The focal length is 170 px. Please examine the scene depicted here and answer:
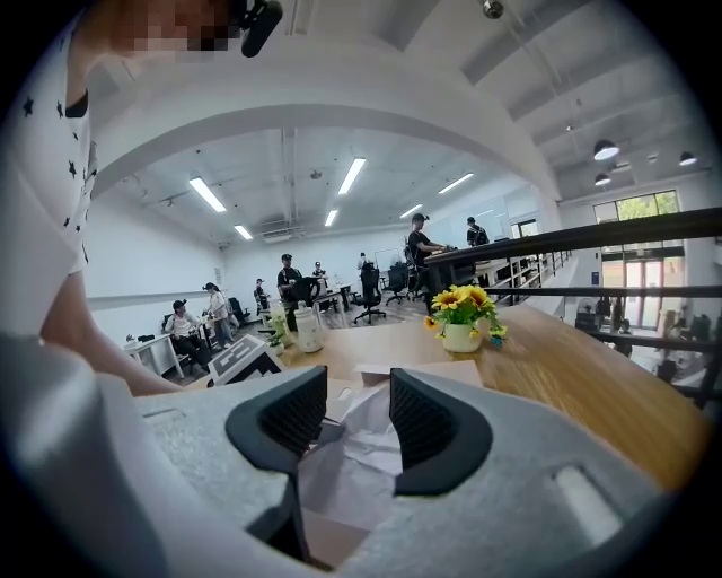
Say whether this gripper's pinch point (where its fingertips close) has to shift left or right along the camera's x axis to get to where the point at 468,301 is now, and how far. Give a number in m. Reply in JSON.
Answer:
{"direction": "right", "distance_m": 0.264}

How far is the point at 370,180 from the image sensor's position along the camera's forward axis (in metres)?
4.044

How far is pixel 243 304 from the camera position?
16.572 feet

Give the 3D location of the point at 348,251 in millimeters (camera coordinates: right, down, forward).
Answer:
(-372, -1111, 5653)

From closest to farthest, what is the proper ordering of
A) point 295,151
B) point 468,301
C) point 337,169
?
point 468,301 < point 295,151 < point 337,169

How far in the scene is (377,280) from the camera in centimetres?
316.9

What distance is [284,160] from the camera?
2.580 meters

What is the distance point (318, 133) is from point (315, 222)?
324.3 cm

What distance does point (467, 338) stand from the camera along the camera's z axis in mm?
362

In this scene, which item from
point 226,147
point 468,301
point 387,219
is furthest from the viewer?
point 387,219

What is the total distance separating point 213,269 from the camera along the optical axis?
14.242ft

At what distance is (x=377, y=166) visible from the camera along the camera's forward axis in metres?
3.545

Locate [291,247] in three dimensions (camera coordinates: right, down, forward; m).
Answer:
(-2.238, -1.212, 5.397)

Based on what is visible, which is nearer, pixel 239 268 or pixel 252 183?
pixel 252 183

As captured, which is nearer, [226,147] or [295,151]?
[226,147]

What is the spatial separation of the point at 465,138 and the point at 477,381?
2.083 metres

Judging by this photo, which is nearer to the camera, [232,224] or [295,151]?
[295,151]

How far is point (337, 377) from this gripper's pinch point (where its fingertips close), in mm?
353

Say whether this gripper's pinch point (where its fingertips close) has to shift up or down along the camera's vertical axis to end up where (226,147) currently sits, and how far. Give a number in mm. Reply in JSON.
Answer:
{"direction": "up", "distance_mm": 2181}

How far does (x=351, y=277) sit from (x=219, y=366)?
556.1 cm

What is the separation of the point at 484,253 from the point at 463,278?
0.528m

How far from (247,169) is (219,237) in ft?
10.444

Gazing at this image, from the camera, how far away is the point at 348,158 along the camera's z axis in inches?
122.58

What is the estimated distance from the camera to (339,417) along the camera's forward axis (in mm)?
265

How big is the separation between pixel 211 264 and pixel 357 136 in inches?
204.94

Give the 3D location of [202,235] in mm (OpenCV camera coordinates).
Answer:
(-4690, -1467, 3963)

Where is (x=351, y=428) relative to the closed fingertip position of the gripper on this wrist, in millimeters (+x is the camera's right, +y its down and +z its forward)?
(-5, 169, 112)
